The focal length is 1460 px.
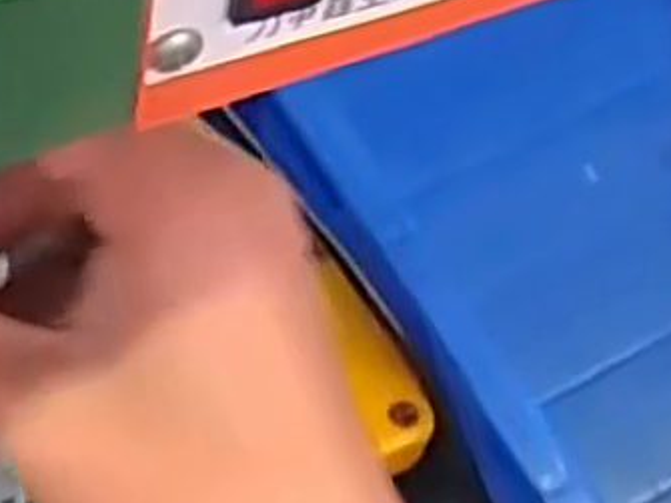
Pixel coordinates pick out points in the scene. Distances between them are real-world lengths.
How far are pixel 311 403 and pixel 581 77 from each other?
271 millimetres

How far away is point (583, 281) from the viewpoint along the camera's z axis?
466 mm

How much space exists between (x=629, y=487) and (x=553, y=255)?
0.251ft

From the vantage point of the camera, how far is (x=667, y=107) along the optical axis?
496 millimetres

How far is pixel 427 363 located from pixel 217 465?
144 millimetres

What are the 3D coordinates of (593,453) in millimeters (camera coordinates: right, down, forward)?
(75, 60, 442)

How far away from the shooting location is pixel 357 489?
0.255 metres

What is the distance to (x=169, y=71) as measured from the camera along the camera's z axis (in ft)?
0.657

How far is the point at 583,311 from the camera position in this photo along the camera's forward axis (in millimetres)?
461

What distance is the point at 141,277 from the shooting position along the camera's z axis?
0.251 m

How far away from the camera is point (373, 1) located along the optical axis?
211 mm

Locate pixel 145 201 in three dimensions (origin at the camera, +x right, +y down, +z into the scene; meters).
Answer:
(-0.033, -0.009, 0.250)

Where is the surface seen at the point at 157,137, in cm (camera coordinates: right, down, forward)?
(-3.1, -2.0, 24.9)

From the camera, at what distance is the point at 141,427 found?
245mm

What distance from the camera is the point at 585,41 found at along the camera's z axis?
0.500 meters
